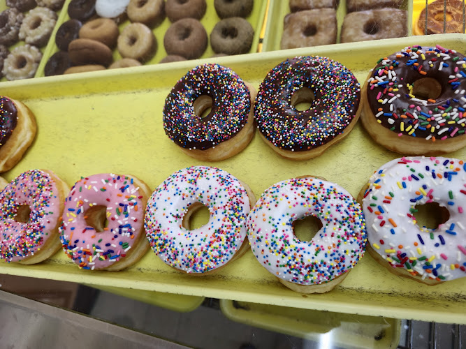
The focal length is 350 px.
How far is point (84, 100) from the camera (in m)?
0.430
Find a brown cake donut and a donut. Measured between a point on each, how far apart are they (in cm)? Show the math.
Brown cake donut: at (374, 25), depth ≈ 39.4 cm
Donut: at (316, 251), depth ≈ 27.5 cm
Difference in the image plane ≈ 24.3 cm
Depth difference = 39.4 − 27.5 = 11.9 cm
Distance = √(difference in the image plane² + depth difference²) = √(24.3² + 11.9²) = 27.1 cm
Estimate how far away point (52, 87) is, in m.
0.433
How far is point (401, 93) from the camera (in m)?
0.281
